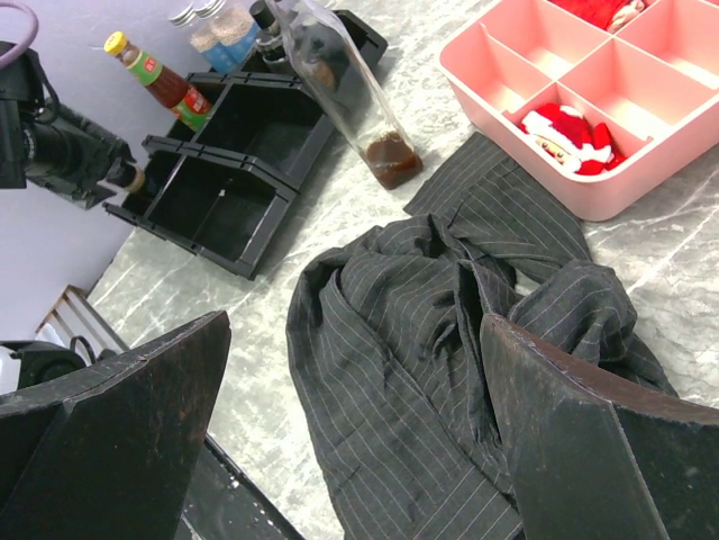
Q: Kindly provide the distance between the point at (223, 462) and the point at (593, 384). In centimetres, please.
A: Estimated: 46.5 centimetres.
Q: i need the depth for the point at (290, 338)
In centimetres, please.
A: About 42.5 centimetres.
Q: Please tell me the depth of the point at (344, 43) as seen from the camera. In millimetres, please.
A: Approximately 364 millimetres.
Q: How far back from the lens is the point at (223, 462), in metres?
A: 0.464 metres or so.
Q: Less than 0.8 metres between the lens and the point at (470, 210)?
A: yes
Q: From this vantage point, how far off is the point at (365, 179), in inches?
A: I'd say 21.1 inches.
